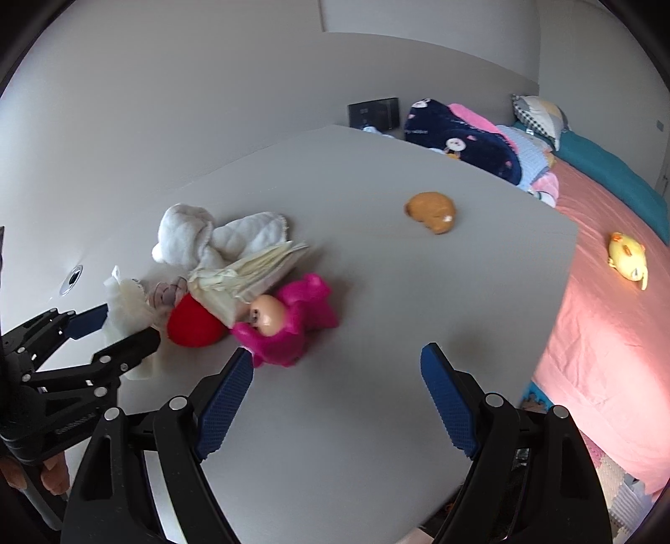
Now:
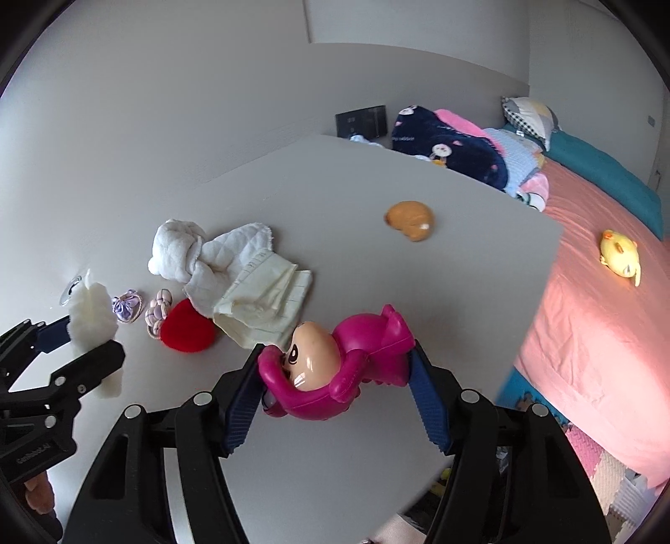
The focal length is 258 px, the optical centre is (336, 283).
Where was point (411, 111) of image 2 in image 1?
[424, 104]
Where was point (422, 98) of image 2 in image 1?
[434, 93]
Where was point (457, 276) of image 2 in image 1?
[480, 271]
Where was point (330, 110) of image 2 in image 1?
[341, 101]
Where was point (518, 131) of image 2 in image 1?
[528, 129]
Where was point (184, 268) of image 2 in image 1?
[191, 252]
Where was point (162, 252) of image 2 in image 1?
[168, 236]
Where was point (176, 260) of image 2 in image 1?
[183, 243]
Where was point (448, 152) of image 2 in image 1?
[462, 146]
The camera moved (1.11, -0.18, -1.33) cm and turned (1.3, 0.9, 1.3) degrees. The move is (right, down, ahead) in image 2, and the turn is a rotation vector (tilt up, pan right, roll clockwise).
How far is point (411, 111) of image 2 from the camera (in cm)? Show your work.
Match in image 1: (424, 104)
Lens distortion: too large to triangulate
Depth ≈ 51.6 cm
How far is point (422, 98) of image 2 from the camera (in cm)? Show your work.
Match in image 1: (434, 93)
Lens distortion: too large to triangulate
Depth ≈ 63.0 cm
